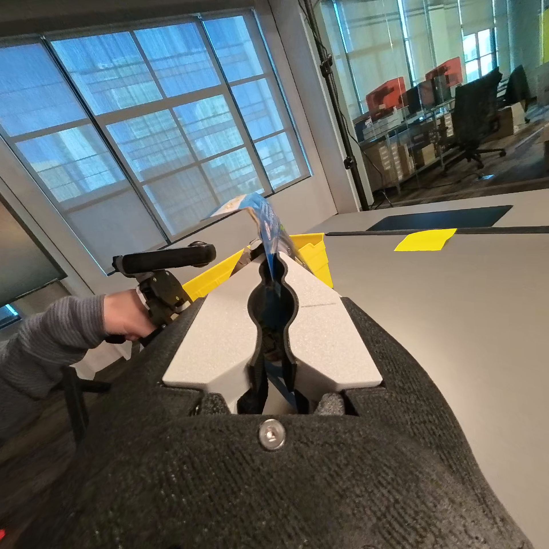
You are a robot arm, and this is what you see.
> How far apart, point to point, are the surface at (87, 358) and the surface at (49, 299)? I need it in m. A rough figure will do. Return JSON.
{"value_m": 0.6}
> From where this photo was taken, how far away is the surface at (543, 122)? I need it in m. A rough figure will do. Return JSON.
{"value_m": 3.6}
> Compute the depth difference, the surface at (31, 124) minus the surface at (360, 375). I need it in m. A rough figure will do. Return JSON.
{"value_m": 2.0}
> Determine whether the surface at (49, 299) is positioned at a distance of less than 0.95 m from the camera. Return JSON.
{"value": false}
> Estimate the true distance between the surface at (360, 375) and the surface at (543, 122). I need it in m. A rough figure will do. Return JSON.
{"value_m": 6.0}
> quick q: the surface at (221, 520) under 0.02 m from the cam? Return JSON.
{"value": false}
